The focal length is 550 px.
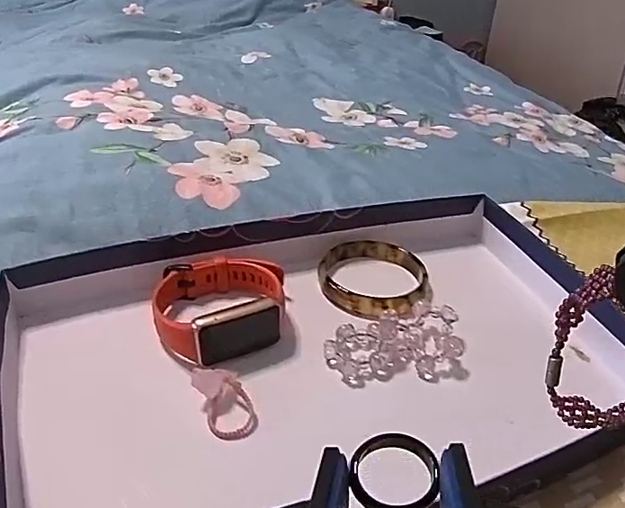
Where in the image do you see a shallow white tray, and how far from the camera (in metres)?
[88, 426], 0.215 metres

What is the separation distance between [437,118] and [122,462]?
782 millimetres

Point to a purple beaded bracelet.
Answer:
(619, 403)

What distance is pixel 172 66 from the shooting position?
0.898 meters

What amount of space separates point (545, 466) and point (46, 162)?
1.737 feet

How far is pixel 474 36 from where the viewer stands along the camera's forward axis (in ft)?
8.388

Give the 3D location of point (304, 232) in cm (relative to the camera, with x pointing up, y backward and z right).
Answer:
(1.2, -31.6, -0.5)

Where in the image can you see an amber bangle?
(376, 279)

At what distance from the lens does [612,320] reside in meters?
0.260

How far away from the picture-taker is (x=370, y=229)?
1.090 feet

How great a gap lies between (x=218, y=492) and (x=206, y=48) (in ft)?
3.630

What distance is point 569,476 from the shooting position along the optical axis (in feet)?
0.669

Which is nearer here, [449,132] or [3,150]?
[3,150]

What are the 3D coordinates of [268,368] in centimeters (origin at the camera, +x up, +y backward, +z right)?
(-5.2, -25.1, -2.1)

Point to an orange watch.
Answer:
(224, 308)

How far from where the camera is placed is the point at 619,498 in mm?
193

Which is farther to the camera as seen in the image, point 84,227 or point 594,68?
point 594,68

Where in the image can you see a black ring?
(393, 474)

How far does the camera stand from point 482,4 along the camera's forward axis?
2466 mm

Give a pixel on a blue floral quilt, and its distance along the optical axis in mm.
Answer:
(168, 121), 654 mm

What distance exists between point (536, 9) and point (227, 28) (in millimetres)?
1526

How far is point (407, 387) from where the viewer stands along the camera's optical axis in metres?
0.246

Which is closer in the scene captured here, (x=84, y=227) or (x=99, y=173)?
(x=84, y=227)
